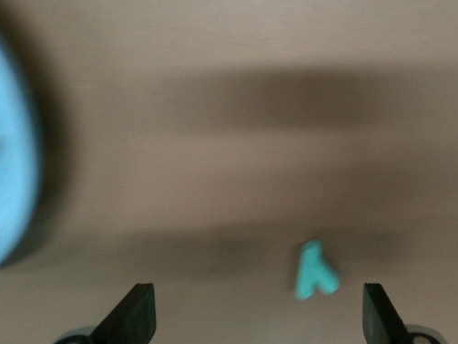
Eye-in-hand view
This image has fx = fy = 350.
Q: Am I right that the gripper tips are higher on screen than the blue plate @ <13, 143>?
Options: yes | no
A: no
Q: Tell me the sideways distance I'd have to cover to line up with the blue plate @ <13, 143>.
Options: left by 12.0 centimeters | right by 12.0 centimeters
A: left by 12.0 centimeters
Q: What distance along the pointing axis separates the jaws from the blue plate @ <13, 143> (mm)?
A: 11 millimeters
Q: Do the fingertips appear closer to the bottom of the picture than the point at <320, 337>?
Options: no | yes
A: no
